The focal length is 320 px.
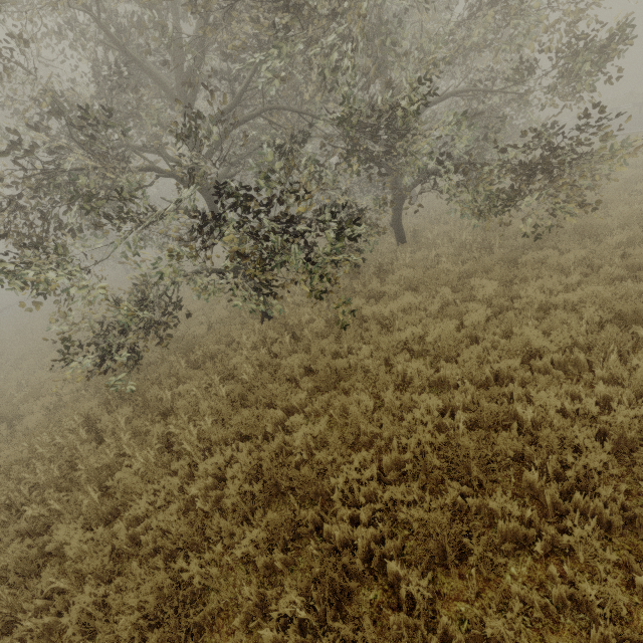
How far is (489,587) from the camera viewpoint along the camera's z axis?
130 inches

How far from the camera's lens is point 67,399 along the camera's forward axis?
9656 mm

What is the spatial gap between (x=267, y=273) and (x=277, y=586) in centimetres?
473

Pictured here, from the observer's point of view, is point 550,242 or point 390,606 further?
point 550,242

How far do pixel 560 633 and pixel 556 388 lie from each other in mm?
3067

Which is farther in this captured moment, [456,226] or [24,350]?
[24,350]

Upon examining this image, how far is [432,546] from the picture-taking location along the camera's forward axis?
3547 millimetres

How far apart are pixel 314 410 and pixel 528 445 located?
11.8 ft

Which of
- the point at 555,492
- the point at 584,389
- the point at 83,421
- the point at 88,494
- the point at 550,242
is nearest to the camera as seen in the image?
the point at 555,492

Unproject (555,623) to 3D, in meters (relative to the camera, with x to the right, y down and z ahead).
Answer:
(2.15, 2.78, 2.96)

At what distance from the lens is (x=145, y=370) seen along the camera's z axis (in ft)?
31.5

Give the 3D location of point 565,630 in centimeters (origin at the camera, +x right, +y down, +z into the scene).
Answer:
(220, 279, 290)

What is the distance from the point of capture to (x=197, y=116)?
18.8 ft

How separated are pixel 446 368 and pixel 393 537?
3013mm

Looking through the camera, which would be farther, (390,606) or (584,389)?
(584,389)

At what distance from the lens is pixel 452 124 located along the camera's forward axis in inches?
254

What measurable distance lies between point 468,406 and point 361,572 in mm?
2960

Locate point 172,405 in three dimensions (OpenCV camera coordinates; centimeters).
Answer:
(-365, 205, 787)

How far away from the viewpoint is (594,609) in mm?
2840

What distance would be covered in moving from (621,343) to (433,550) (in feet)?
14.3

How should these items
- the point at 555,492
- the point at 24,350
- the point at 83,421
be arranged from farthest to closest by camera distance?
the point at 24,350 > the point at 83,421 > the point at 555,492

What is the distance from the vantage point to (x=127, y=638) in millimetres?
3506

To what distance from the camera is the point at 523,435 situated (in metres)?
4.69
